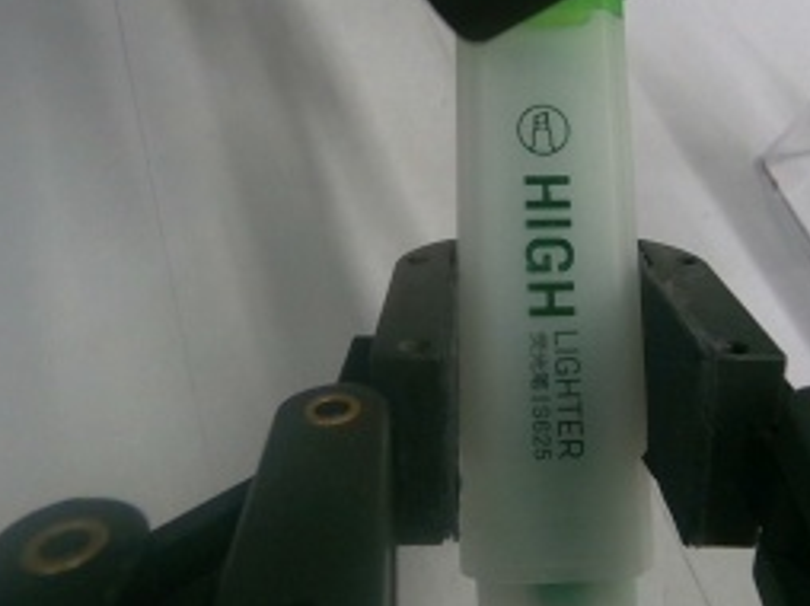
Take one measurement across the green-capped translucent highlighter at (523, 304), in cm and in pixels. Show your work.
Actual size ≈ 2.1 cm
Edge pixels: (459, 308), (637, 299)
Size in pixels = sqrt((637 - 459)^2 + (308 - 299)^2) = 178 px
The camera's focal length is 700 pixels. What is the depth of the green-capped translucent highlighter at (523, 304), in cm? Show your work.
Depth = focal length * actual size / size in pixels = 700 * 2.1 / 178 = 8.3 cm
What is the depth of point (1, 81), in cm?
16.9
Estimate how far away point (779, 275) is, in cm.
21.2
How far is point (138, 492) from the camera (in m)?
0.132
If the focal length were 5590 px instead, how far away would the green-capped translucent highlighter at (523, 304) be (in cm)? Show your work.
Depth = focal length * actual size / size in pixels = 5590 * 2.1 / 178 = 65.9 cm
